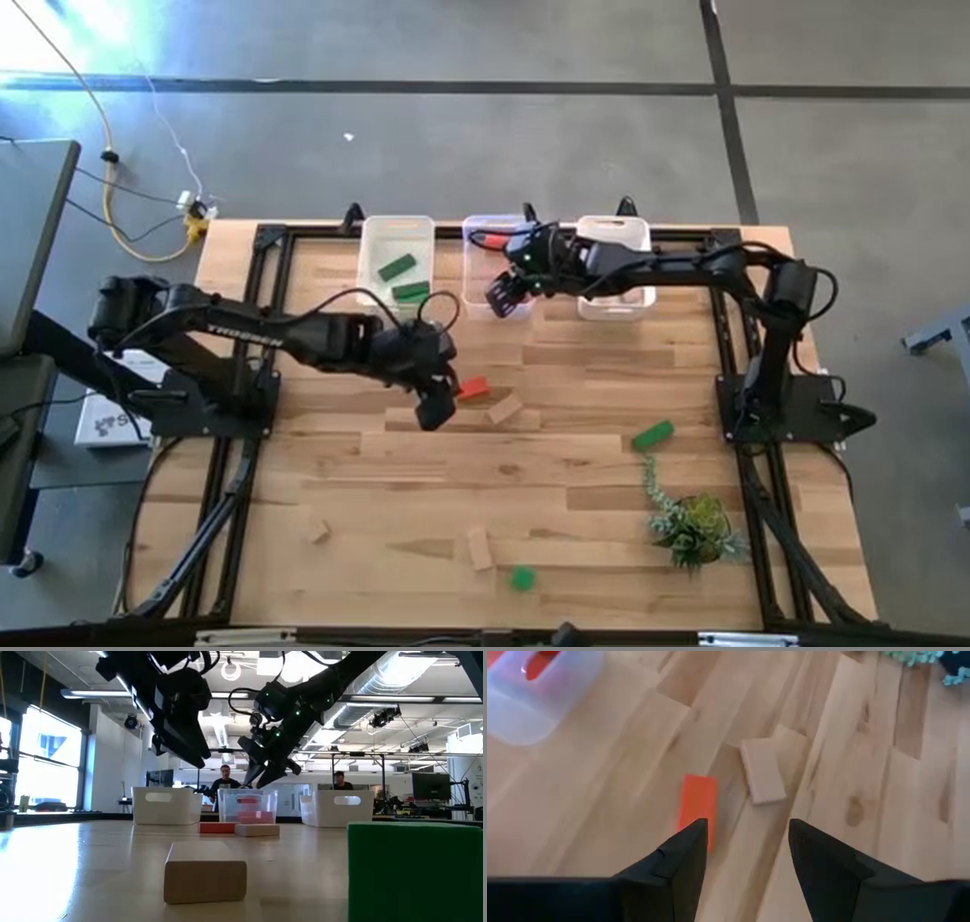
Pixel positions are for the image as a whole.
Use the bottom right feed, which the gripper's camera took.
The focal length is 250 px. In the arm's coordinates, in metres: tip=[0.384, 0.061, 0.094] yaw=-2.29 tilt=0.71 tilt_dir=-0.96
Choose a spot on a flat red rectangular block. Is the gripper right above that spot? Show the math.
Flat red rectangular block: pixel (697, 803)
Where the gripper would land: (717, 851)
Error right in the picture ≈ -0.020 m
Error up in the picture ≈ 0.036 m
Picture right, in the arm's axes = (cos(yaw), sin(yaw)) = (cos(-2.29), sin(-2.29)) = (-0.659, -0.752)
Picture up, in the arm's axes = (-sin(yaw), cos(yaw)) = (0.752, -0.659)
Move = error right × picture right + error up × picture up = -0.020 × (-0.659, -0.752) + 0.036 × (0.752, -0.659) = (0.040, -0.009) m
Target = tip + move = (0.384, 0.061) + (0.040, -0.009) = (0.424, 0.052) m
Distance to move = √(0.040² + (-0.009)²) = 0.041 m
Lined up (within 0.02 m)? 0.041 ≥ 0.02, so no
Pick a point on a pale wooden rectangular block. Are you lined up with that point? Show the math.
Pale wooden rectangular block: pixel (761, 770)
Where the gripper would land: (717, 851)
Error right in the picture ≈ 0.039 m
Error up in the picture ≈ 0.071 m
Picture right, in the arm's axes = (cos(yaw), sin(yaw)) = (cos(-2.29), sin(-2.29)) = (-0.659, -0.752)
Picture up, in the arm's axes = (-sin(yaw), cos(yaw)) = (0.752, -0.659)
Move = error right × picture right + error up × picture up = 0.039 × (-0.659, -0.752) + 0.071 × (0.752, -0.659) = (0.028, -0.076) m
Target = tip + move = (0.384, 0.061) + (0.028, -0.076) = (0.412, -0.015) m
Distance to move = √(0.028² + (-0.076)²) = 0.081 m
Lined up (within 0.02 m)? 0.081 ≥ 0.02, so no
